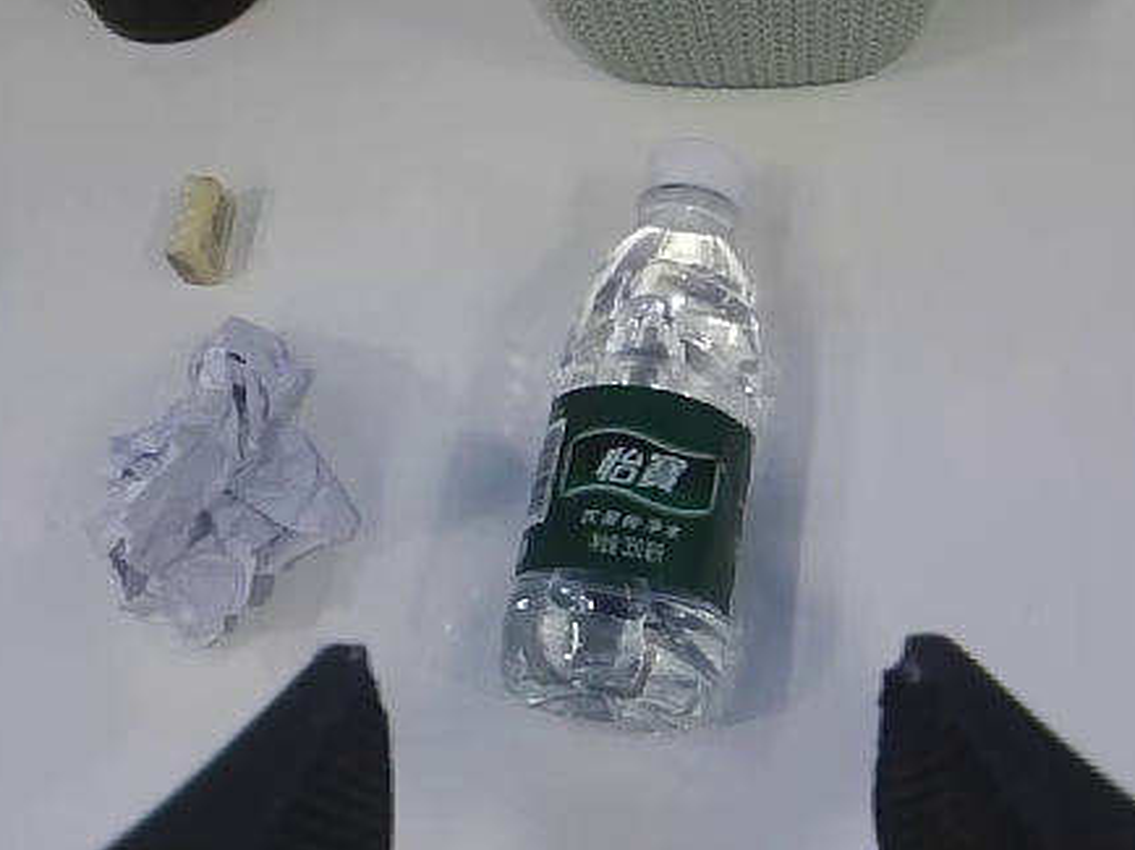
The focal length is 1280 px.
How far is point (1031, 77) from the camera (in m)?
0.441
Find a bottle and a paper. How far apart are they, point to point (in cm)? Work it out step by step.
Bottle: pixel (644, 472), depth ≈ 33.9 cm
Paper: pixel (215, 487), depth ≈ 37.0 cm
Gap in the image plane ≈ 12.3 cm
Depth gap = 37.0 - 33.9 = 3.1 cm
Distance = √(gap in the image plane² + depth gap²) = √(12.3² + 3.1²) = 12.7 cm
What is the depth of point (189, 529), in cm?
36.7
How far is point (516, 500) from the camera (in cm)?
40.5
